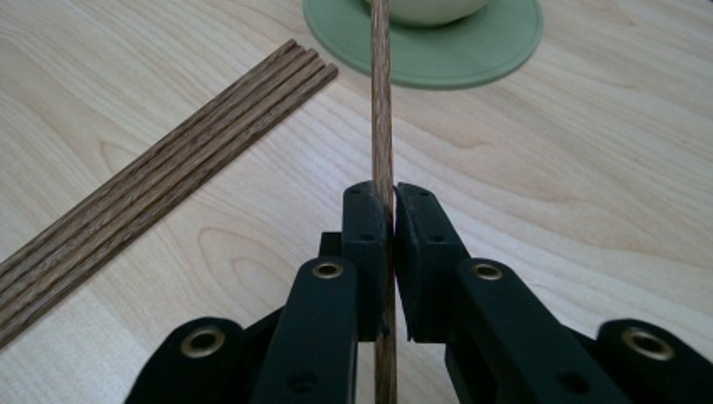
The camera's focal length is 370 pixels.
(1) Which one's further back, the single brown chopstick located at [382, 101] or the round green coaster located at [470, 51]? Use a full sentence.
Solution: As for the single brown chopstick located at [382, 101] and the round green coaster located at [470, 51], the farther away is the round green coaster.
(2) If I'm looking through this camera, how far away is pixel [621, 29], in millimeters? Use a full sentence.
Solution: Along the camera's viewing axis, pixel [621, 29] is 247 mm out.
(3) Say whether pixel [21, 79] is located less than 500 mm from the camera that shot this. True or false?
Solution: True.
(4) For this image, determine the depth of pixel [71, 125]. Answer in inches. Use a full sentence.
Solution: Pixel [71, 125] sits 7.5 in from the camera.
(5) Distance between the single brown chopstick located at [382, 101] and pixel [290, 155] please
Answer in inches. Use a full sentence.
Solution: Between the single brown chopstick located at [382, 101] and pixel [290, 155], the distance is 3.1 in.
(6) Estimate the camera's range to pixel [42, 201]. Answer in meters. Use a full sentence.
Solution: In this image, the depth of pixel [42, 201] is roughly 0.168 m.
